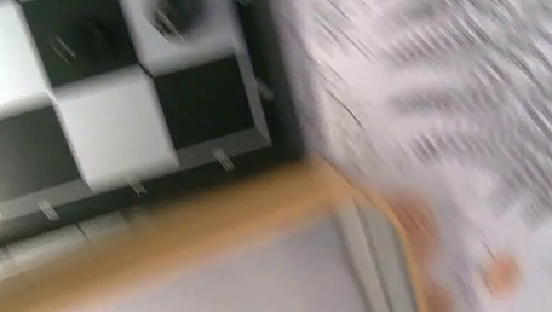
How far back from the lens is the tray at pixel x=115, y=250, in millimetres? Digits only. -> 174
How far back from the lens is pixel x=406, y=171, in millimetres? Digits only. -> 215
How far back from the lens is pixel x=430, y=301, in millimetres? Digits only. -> 232
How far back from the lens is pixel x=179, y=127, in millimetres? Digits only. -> 179
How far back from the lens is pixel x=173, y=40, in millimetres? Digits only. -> 172
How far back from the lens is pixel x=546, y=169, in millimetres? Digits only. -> 226
